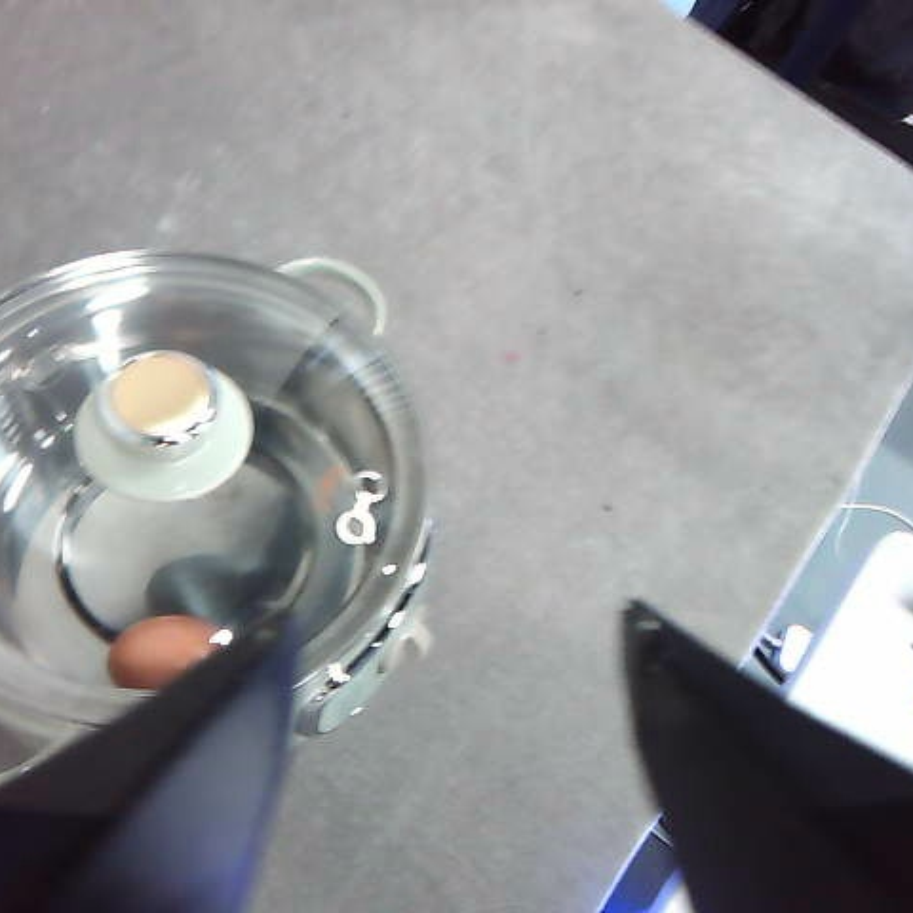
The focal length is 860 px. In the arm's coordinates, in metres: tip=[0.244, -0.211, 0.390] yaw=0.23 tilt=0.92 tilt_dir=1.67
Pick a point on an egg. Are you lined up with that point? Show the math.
Egg: pixel (155, 647)
Where the gripper would land if lowered vertically: (340, 886)
Error right in the picture ≈ -0.100 m
Error up in the picture ≈ 0.095 m
Picture right, in the arm's axes = (cos(yaw), sin(yaw)) = (cos(0.23), sin(0.23)) = (0.974, 0.228)
Picture up, in the arm's axes = (-sin(yaw), cos(yaw)) = (-0.228, 0.974)
Move = error right × picture right + error up × picture up = -0.100 × (0.974, 0.228) + 0.095 × (-0.228, 0.974) = (-0.119, 0.070) m
Goal = tip + move = (0.244, -0.211) + (-0.119, 0.070) = (0.125, -0.141) m
Distance to move = √((-0.119)² + 0.070²) = 0.138 m
Lined up (within 0.02 m)? 0.138 ≥ 0.02, so no
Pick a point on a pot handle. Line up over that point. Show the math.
Pot handle: pixel (303, 267)
Where the gripper would land if lowered vertically: (340, 886)
Error right in the picture ≈ -0.048 m
Error up in the picture ≈ 0.302 m
Picture right, in the arm's axes = (cos(yaw), sin(yaw)) = (cos(0.23), sin(0.23)) = (0.974, 0.228)
Picture up, in the arm's axes = (-sin(yaw), cos(yaw)) = (-0.228, 0.974)
Move = error right × picture right + error up × picture up = -0.048 × (0.974, 0.228) + 0.302 × (-0.228, 0.974) = (-0.116, 0.283) m
Goal = tip + move = (0.244, -0.211) + (-0.116, 0.283) = (0.128, 0.072) m
Distance to move = √((-0.116)² + 0.283²) = 0.306 m
Lined up already (within 0.02 m)? 0.306 ≥ 0.02, so no
